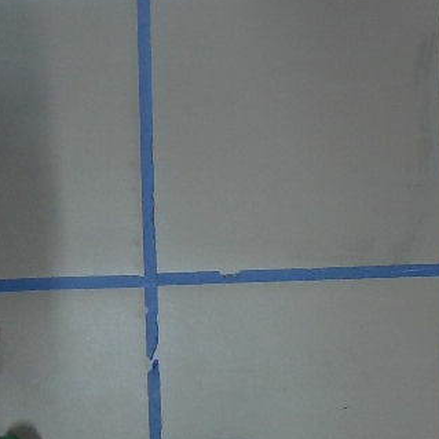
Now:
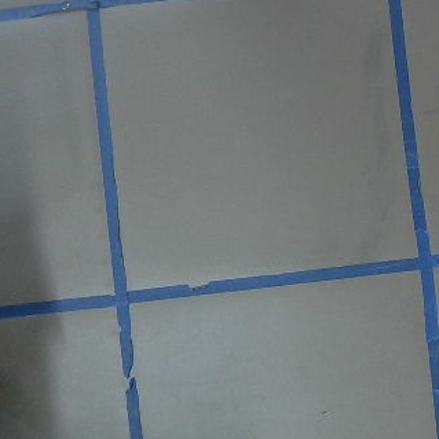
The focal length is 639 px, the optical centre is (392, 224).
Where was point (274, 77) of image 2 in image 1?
[323, 71]
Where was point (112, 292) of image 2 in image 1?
[141, 273]
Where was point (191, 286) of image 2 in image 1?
[222, 274]
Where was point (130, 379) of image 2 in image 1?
[152, 361]
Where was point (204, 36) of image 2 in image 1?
[255, 22]
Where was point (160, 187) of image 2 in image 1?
[198, 172]
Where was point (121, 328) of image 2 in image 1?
[148, 309]
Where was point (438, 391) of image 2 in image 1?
out of view
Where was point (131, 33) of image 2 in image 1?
[181, 12]
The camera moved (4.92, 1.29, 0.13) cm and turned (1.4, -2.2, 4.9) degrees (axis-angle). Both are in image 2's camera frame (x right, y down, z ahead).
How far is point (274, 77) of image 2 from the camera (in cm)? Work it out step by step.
In image 1: (323, 71)
Lens distortion: small
Corrected for the turn = (323, 71) rotated by (-1.4, 2.2, -4.9) degrees = (336, 93)
Disparity in x = 336 - 274 = 62 px
Pixels from centre = 336 - 392 = -56 px
Depth = (focal length × move right - pixels from centre × move ahead) / disparity = (639 × 4.92 - (-56) × 0.13) / 62 = (3143.88 - (-7.28)) / 62 = 3151.16 / 62 = 50.8 cm
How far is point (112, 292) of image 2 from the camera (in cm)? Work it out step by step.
In image 1: (141, 273)
Lens distortion: small
Corrected for the turn = (141, 273) rotated by (-1.4, 2.2, -4.9) degrees = (174, 308)
Disparity in x = 174 - 112 = 62 px
Pixels from centre = 174 - 392 = -218 px
Depth = (focal length × move right - pixels from centre × move ahead) / disparity = (639 × 4.92 - (-218) × 0.13) / 62 = (3143.88 - (-28.34)) / 62 = 3172.22 / 62 = 51.2 cm
